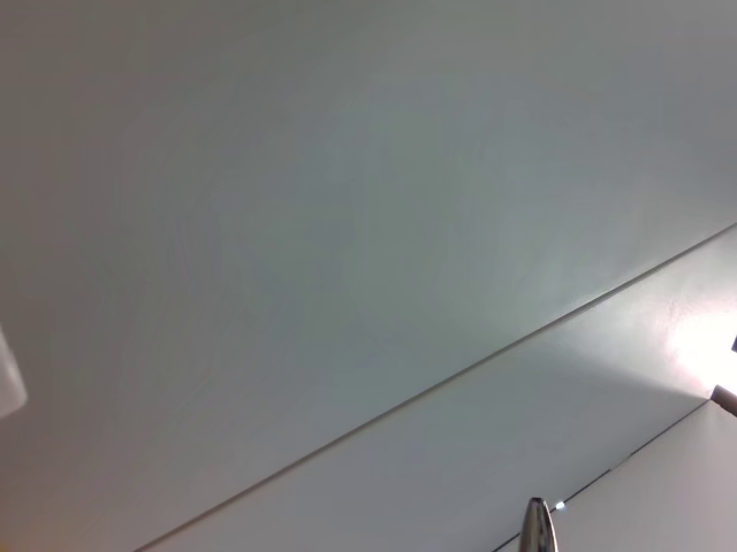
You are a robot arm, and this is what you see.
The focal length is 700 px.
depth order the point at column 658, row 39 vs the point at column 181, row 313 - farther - the point at column 658, row 39
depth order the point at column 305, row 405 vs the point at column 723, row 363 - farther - the point at column 723, row 363
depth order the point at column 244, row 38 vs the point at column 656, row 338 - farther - the point at column 656, row 338
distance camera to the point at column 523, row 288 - 66.6 centimetres
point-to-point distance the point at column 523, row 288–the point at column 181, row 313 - 34.5 centimetres
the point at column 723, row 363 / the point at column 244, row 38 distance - 98.8 centimetres
